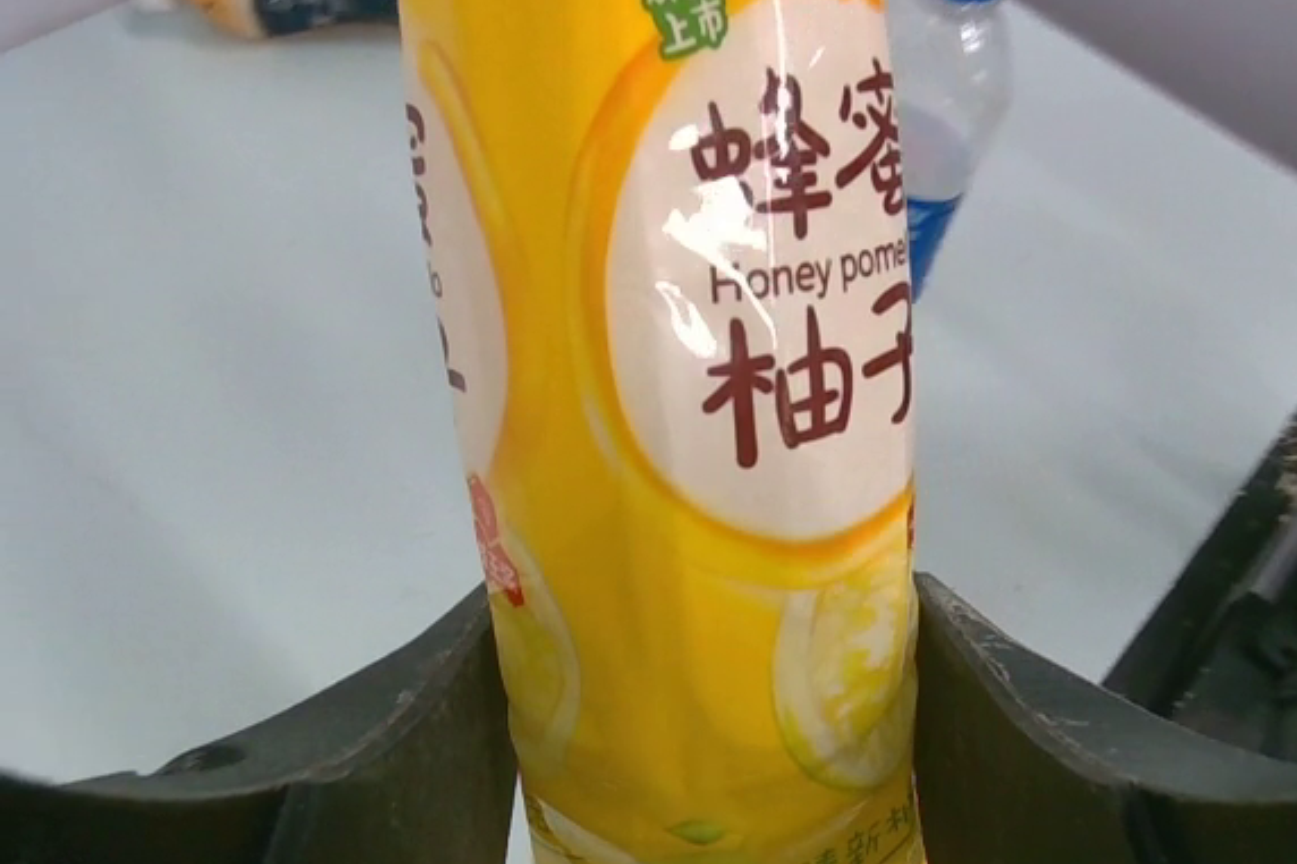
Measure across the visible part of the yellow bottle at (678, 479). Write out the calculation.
Real size ~ 4.8 cm
Opposite edges: (471, 494), (910, 463)
Size in pixels = sqrt((910 - 471)**2 + (494 - 463)**2) = 440 px
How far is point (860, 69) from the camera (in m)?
0.083
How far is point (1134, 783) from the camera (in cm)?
6.8
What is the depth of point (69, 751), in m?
0.356
